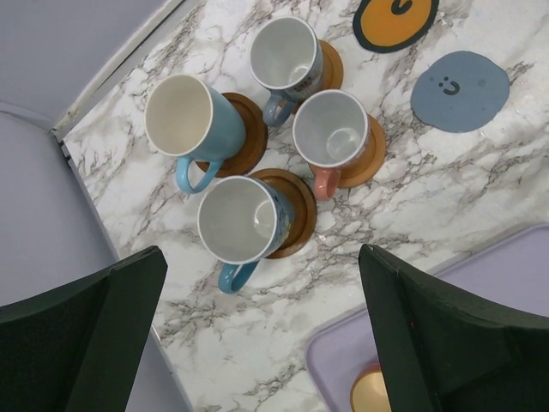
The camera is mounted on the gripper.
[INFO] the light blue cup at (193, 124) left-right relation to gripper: Left.
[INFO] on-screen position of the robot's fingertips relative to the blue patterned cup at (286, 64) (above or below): Below.
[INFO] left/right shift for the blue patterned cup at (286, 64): Right 2.0 cm.
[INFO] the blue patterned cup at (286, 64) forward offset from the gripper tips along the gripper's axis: 28.5 cm.
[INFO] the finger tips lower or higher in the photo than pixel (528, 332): Higher.
